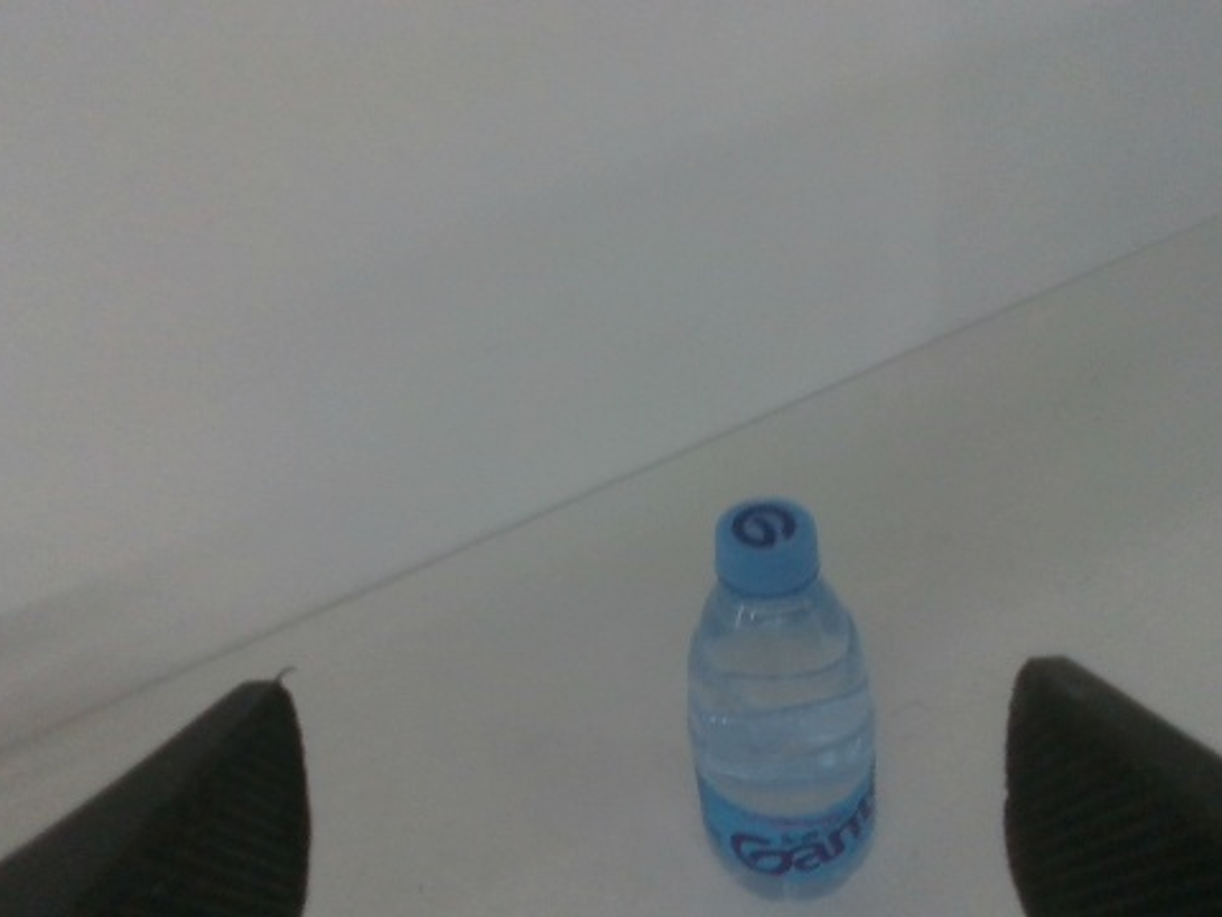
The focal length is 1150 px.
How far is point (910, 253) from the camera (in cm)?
64.6
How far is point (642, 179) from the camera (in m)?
0.540
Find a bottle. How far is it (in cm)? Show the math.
Pixel: (785, 709)
Opposite edges: (688, 692), (869, 692)
Apparent size = 869 - 688 = 181 px
Real size ≈ 6.1 cm
Distance = focal length · real size / apparent size = 1150 · 6.1 / 181 = 38.8 cm
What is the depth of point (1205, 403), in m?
0.616
